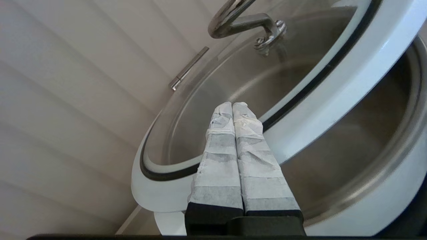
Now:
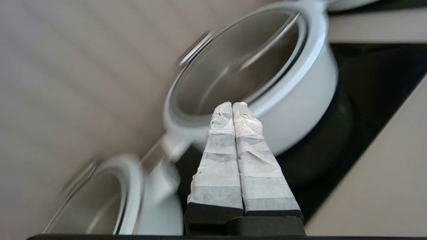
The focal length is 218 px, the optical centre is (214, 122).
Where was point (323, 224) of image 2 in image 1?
out of view
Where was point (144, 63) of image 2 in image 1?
[124, 92]
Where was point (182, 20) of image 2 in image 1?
[174, 32]
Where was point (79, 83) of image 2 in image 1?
[26, 128]
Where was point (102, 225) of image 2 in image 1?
out of view
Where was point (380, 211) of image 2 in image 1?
out of view
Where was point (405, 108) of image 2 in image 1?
out of view
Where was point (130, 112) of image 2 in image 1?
[107, 160]
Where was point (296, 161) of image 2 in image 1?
out of view
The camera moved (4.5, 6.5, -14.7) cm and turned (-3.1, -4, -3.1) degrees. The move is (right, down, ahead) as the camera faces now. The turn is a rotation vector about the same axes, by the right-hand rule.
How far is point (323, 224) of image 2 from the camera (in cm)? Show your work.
Match in image 1: out of view, so can't triangulate
Estimated depth ≈ 26.3 cm
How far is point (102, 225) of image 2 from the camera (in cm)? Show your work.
Match in image 1: out of view, so can't triangulate
Estimated depth ≈ 46.4 cm
